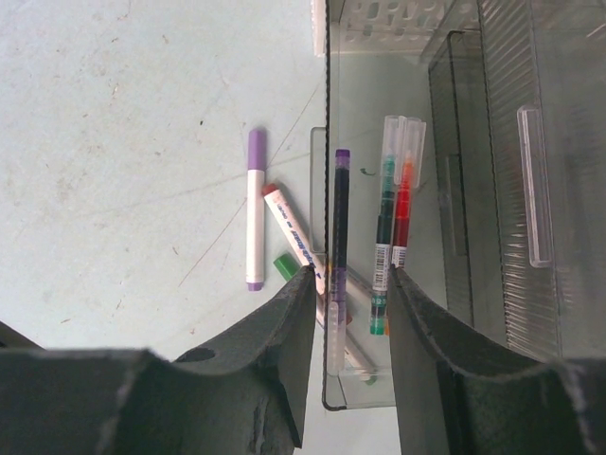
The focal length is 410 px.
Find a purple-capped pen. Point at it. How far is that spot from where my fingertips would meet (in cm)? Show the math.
Where the fingertips would meet: at (351, 274), depth ~ 14.9 cm
Purple-capped pen: at (256, 170), depth ~ 31.2 cm
Forward = object depth - fingertip depth = 31.2 - 14.9 = 16.3 cm
Right of the fingertips ~ -7.4 cm
Down from the fingertips ~ -6.1 cm
Straight-line distance = sqrt(forward**2 + right**2 + down**2) = sqrt(16.3**2 + (-7.4)**2 + (-6.1)**2) = 18.9 cm
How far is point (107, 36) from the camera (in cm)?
31.1
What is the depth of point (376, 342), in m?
0.324
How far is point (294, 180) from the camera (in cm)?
32.3
